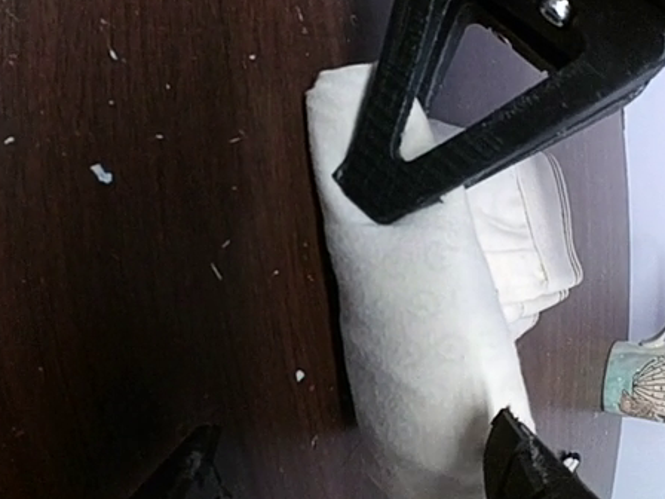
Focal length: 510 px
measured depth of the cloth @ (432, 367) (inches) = 4
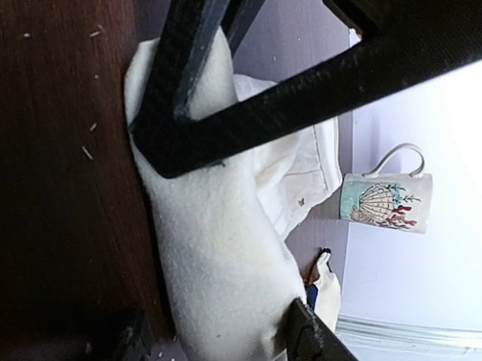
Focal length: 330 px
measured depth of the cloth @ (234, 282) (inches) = 3
